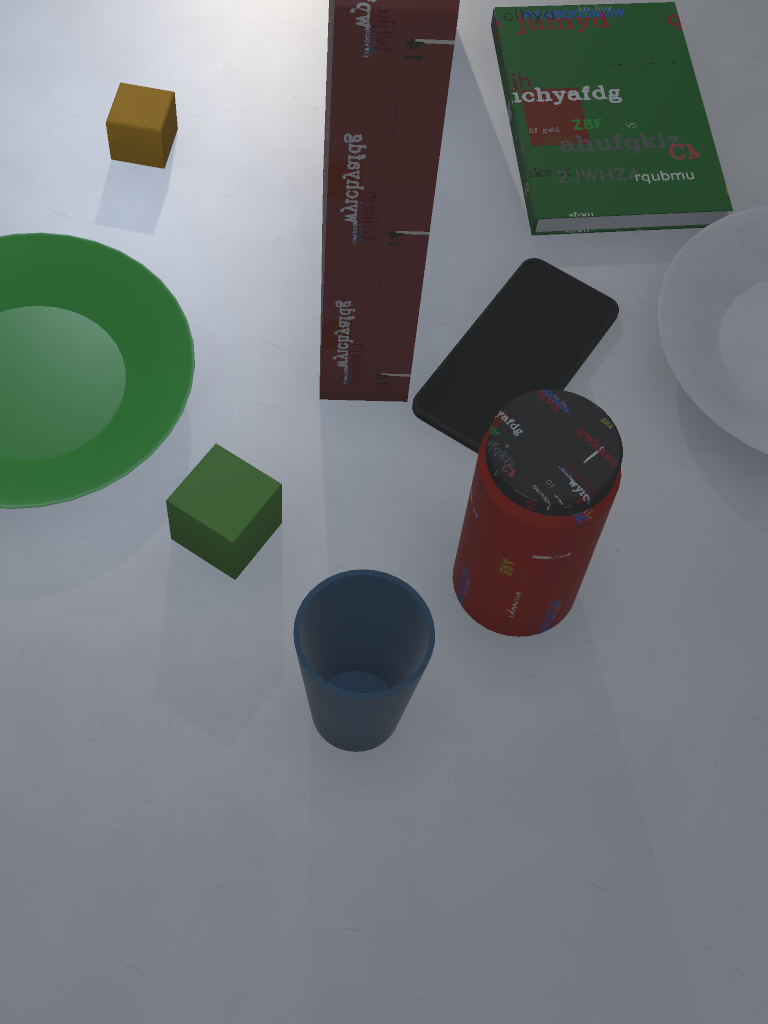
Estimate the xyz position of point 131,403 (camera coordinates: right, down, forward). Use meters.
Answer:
(-0.149, -0.064, 0.882)

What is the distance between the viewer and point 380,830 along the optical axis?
2.534 ft

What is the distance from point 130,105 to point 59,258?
0.118 meters

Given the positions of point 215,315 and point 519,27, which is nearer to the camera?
point 215,315

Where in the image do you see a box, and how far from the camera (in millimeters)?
(379, 187), 734 millimeters

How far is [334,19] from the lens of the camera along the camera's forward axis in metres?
0.641

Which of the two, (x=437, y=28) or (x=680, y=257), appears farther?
(x=680, y=257)

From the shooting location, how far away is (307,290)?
36.96 inches

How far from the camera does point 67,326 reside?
35.82 inches

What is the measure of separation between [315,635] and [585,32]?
1.706 feet

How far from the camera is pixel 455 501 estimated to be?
0.871 meters

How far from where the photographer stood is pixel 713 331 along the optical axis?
935mm

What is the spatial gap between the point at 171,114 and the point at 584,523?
1.422 ft

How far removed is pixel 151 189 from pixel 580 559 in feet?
1.324

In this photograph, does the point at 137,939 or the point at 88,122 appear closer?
the point at 137,939

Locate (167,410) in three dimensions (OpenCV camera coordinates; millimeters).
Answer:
(-126, -59, 867)

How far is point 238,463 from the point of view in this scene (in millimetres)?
822

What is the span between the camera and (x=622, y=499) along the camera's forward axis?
878mm
